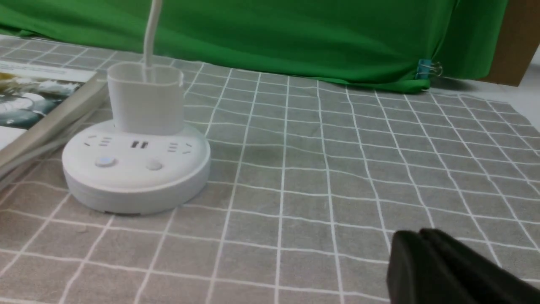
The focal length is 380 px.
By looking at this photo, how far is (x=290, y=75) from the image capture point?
0.692 meters

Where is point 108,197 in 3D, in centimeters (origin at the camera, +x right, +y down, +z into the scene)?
(-14.5, 3.3, 32.9)

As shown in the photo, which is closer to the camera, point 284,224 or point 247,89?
point 284,224

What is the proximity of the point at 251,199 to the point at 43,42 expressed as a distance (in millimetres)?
550

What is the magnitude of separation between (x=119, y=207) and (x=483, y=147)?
483mm

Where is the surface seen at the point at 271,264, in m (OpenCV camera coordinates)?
(-0.006, 0.088, 0.318)

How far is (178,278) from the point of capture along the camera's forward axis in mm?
294

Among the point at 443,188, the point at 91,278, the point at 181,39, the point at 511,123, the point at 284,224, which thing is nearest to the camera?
the point at 91,278

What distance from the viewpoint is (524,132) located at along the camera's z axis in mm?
610

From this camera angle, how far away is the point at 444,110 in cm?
64.1

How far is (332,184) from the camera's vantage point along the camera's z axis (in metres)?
0.422

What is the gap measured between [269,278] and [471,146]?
0.385 metres

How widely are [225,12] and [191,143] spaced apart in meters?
0.371

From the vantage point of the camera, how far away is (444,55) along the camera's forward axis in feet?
2.382

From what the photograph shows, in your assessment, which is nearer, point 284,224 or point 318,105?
point 284,224

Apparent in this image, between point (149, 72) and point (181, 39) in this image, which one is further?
point (181, 39)

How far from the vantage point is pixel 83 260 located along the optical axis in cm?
29.6

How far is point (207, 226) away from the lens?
34.5 cm

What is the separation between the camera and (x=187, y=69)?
0.648m

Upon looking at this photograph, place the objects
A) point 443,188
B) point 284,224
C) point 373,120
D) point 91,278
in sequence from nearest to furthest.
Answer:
1. point 91,278
2. point 284,224
3. point 443,188
4. point 373,120

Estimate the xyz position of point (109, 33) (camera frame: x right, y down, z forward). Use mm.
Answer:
(-298, -223, 683)

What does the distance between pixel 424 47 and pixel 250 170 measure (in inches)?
17.50

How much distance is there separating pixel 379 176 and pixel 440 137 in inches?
6.46
